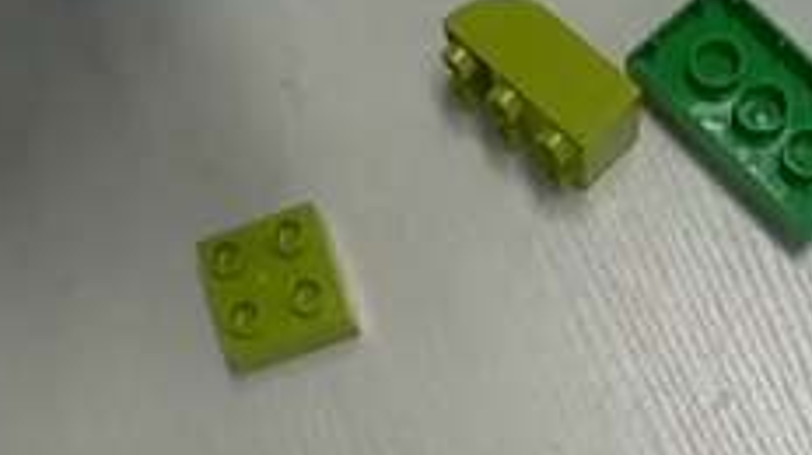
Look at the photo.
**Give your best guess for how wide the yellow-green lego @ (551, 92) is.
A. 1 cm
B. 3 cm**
B.

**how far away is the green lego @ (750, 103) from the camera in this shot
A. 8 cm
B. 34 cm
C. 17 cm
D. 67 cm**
B.

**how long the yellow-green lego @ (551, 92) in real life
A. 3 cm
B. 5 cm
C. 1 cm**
B.

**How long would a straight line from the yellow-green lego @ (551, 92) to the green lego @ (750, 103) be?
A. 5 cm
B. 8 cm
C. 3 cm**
A.

